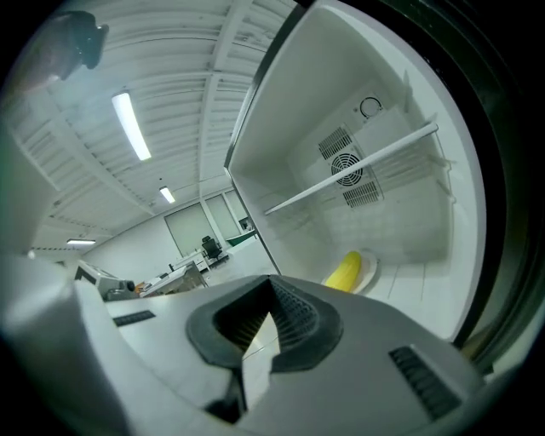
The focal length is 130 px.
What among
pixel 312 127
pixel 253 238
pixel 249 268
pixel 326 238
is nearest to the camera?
pixel 312 127

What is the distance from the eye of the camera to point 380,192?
24.8 cm

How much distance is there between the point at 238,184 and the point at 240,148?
105mm

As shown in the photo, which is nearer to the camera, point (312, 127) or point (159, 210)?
point (312, 127)

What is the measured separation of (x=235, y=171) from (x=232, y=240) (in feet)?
15.342

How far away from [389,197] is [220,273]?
446.0 cm

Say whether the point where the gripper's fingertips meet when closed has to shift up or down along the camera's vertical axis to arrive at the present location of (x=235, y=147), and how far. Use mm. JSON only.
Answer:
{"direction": "up", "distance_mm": 205}

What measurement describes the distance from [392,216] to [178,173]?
392.3 centimetres

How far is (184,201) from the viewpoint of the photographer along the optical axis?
437.7 centimetres

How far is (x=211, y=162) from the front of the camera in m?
3.233

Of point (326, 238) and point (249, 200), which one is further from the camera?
point (326, 238)

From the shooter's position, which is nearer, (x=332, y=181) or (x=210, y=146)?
(x=332, y=181)

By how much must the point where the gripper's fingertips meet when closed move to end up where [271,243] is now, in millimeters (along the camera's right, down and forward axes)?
(4, 21, 245)

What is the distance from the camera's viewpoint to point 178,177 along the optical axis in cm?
298.9

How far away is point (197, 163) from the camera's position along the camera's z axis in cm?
296.1

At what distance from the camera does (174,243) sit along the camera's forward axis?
416.2 centimetres

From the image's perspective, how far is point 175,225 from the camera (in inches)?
169.81

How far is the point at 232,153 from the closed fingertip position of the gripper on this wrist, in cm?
27.9

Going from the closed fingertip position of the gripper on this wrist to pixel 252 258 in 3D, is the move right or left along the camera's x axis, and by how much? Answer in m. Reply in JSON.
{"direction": "left", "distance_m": 0.402}

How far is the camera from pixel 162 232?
159.44 inches

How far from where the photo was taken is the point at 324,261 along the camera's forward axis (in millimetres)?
418

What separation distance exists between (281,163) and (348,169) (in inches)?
11.94

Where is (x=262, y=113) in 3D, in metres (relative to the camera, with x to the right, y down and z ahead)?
(-0.016, -0.174, 0.184)

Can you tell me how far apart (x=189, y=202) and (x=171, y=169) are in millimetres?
2291

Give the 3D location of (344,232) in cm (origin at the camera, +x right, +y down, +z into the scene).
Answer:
(22.7, 5.0, 37.2)

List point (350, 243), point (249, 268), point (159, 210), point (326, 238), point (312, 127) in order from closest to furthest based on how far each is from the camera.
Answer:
point (312, 127) < point (350, 243) < point (326, 238) < point (249, 268) < point (159, 210)

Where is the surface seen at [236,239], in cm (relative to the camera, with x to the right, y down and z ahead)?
(-135.0, 88.1, 469.7)
